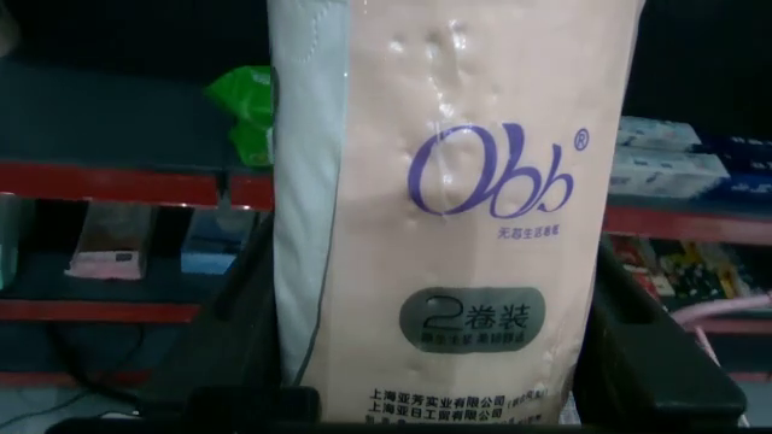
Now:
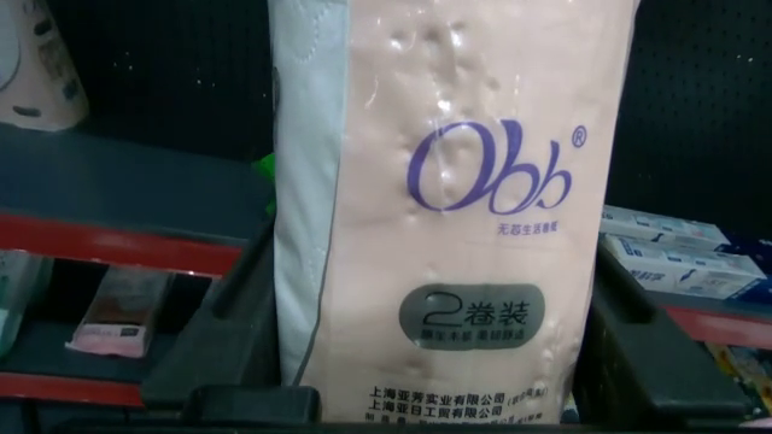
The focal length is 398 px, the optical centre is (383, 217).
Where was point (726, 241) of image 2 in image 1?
[697, 141]
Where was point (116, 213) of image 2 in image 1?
[72, 149]
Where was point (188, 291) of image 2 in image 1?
[175, 214]
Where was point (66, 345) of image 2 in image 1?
[66, 272]
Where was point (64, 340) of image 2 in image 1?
[63, 268]
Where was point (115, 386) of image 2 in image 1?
[119, 306]
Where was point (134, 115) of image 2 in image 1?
[73, 36]
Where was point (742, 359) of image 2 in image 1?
[708, 249]
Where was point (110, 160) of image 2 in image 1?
[56, 91]
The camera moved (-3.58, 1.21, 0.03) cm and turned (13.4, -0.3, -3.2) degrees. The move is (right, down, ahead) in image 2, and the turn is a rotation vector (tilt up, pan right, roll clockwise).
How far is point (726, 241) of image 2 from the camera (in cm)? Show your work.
Match in image 1: (697, 141)
Lens distortion: small
With the camera's turn undone = (697, 141) rotated by (-13.4, 0.3, 3.2) degrees = (698, 252)
Shift in x = 698 − 726 = -28 px
Pixels from centre = 698 − 383 = 315 px
Depth = (focal length × move right − pixels from centre × move ahead) / shift = (398 × (-3.58) − 315 × 0.03) / (-28) = (-1424.84 − 9.45) / (-28) = -1434.29 / (-28) = 51.2 cm
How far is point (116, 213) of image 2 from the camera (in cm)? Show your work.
Match in image 1: (72, 149)
Lens distortion: small
With the camera's turn undone = (72, 149) rotated by (-13.4, 0.3, 3.2) degrees = (82, 226)
Shift in x = 82 − 116 = -34 px
Pixels from centre = 82 − 383 = -301 px
Depth = (focal length × move right − pixels from centre × move ahead) / shift = (398 × (-3.58) − (-301) × 0.03) / (-34) = (-1424.84 − (-9.03)) / (-34) = -1415.81 / (-34) = 41.6 cm
